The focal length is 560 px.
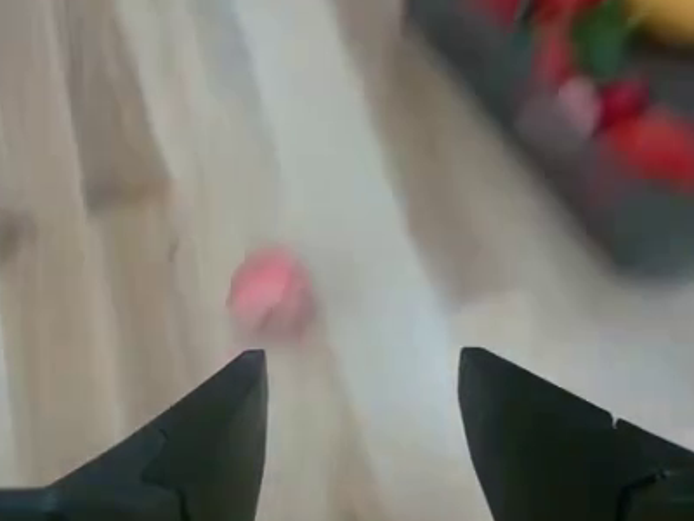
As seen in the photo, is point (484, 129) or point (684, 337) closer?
point (684, 337)

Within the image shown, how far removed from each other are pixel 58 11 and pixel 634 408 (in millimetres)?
314

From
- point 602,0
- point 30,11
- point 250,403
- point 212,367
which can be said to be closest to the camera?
point 250,403

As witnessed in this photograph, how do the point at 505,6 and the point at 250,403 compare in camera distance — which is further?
the point at 505,6

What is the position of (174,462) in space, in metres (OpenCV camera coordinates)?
(-0.019, 0.023, 0.062)

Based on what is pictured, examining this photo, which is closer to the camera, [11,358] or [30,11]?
[11,358]

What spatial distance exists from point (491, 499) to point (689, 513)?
4.5 cm

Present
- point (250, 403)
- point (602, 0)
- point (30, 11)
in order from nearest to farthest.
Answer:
point (250, 403) → point (602, 0) → point (30, 11)

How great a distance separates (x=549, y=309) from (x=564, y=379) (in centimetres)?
2.7

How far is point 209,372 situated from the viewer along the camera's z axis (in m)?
0.220

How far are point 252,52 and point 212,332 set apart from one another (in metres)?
0.133

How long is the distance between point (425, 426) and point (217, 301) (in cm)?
9.6

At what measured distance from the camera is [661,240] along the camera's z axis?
206 mm

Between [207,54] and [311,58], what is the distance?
5.0 cm

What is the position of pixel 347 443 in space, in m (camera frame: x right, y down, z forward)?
(0.000, 0.069, 0.211)

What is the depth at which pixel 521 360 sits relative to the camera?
220 millimetres

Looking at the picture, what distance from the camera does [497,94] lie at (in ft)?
0.762

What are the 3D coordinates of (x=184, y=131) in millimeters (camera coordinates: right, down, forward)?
(-74, -58, 252)

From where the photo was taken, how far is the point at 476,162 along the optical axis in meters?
0.246

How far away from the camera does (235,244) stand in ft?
0.774

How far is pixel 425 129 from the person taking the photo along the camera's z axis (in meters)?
0.251

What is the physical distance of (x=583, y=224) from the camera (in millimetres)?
236

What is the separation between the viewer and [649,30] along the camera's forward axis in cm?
25.2
